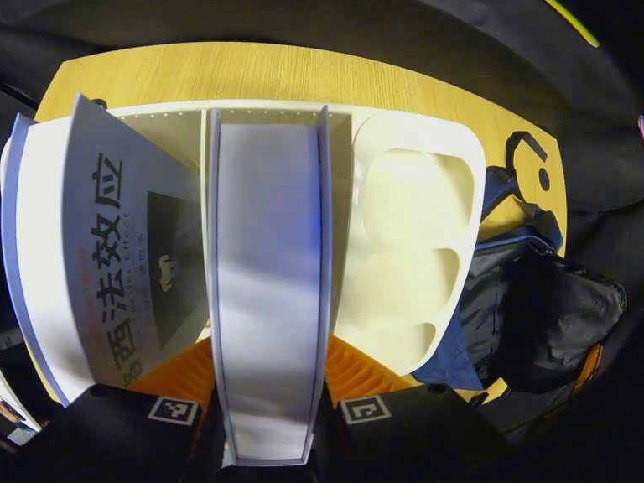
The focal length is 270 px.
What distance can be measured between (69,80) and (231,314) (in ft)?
1.737

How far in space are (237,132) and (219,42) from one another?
1.182 feet

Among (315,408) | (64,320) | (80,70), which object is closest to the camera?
(64,320)

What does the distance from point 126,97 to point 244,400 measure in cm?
42.6

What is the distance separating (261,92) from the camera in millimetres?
291

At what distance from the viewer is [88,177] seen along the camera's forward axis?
0.065m

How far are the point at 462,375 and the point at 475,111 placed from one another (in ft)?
1.600

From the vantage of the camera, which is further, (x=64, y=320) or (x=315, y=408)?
(x=315, y=408)

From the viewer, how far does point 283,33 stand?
25.6 centimetres

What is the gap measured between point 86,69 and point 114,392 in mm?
523

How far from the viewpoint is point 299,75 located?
29.5 cm

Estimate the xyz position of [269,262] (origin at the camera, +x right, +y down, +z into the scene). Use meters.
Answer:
(-0.017, 0.008, 0.087)

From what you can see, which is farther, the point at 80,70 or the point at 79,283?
the point at 80,70

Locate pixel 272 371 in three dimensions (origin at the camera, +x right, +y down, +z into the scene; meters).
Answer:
(-0.016, 0.058, 0.091)

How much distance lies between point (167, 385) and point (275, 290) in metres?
0.064

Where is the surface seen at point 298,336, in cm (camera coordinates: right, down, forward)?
(-0.7, 4.0, 9.1)

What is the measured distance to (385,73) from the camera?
0.315 meters

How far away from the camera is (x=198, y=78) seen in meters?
0.268

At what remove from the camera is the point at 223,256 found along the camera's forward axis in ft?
0.275

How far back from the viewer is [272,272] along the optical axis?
8.8 centimetres

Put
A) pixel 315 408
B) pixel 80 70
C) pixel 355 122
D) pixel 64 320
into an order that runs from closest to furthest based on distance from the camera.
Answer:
pixel 64 320
pixel 315 408
pixel 355 122
pixel 80 70

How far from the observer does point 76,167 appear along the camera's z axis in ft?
0.189

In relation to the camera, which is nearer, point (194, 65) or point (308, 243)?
point (308, 243)
